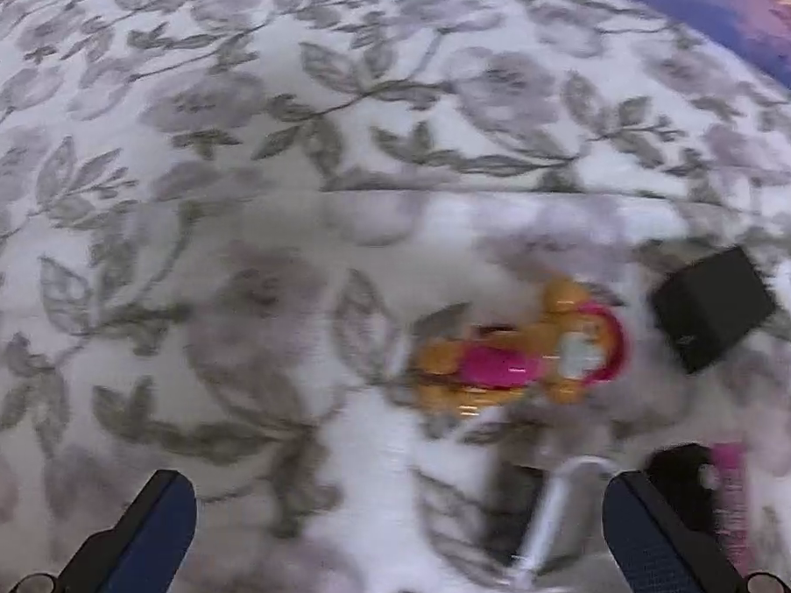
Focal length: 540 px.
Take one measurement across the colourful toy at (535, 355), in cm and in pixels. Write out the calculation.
Physical size ≈ 8.0 cm
Edge pixels: (427, 410), (615, 316)
Apparent size = sqrt((615 - 427)^2 + (410 - 316)^2) = 210 px
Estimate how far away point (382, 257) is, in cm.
23.6
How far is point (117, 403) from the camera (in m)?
0.209
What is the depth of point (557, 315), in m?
0.191
